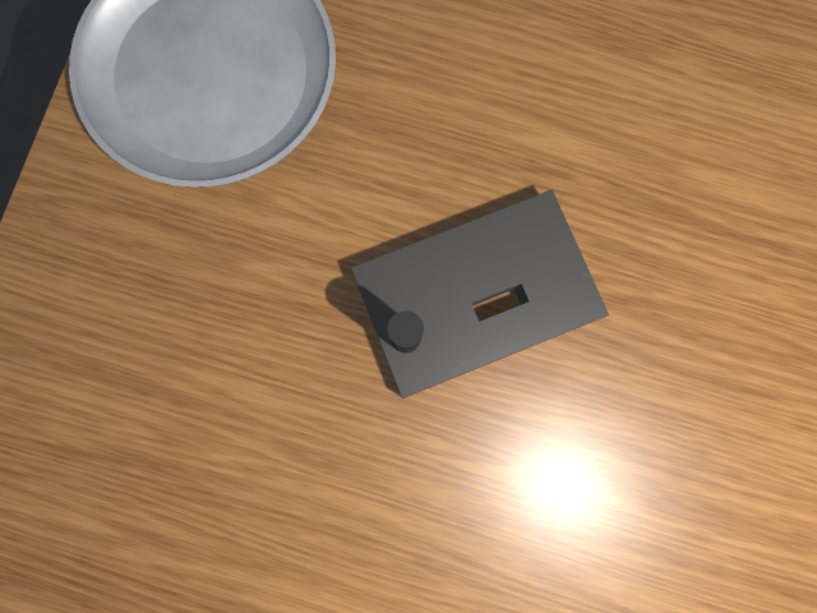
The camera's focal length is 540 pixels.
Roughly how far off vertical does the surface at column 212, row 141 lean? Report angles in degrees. 90°
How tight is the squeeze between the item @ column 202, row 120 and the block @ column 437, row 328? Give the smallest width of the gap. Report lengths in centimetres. 9.2 cm
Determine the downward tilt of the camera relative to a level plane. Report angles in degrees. 82°
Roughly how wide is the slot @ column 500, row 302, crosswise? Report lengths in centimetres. 1.3 cm
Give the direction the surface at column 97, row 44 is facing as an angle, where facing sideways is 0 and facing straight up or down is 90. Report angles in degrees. 55°
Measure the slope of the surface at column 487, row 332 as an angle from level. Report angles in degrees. 0°
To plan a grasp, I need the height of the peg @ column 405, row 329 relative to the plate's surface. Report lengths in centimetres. 6.4 cm
